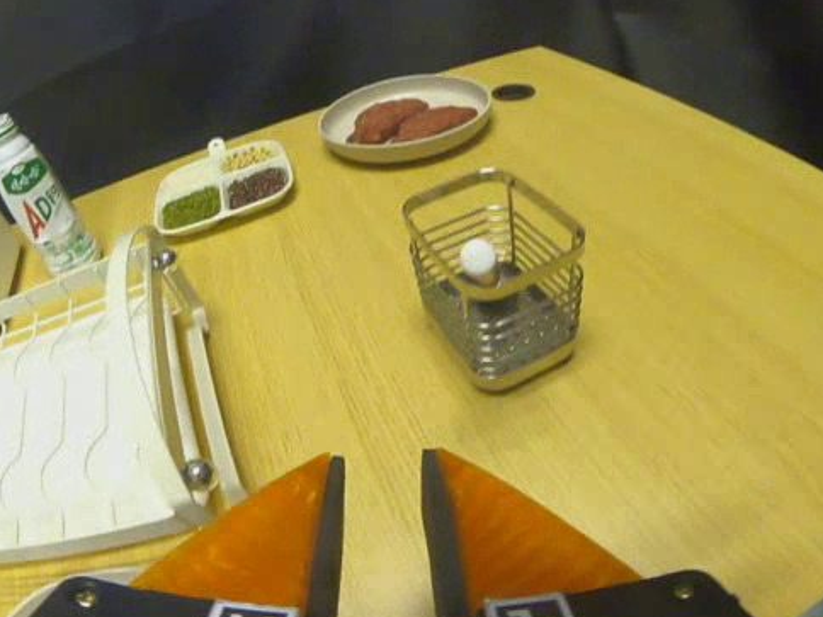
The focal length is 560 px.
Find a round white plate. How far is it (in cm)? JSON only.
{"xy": [446, 90], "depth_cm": 69.1}
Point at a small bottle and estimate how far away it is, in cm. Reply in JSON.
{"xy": [31, 189], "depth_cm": 44.0}
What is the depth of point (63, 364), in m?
0.392
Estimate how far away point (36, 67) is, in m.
0.685
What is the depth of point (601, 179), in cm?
48.9
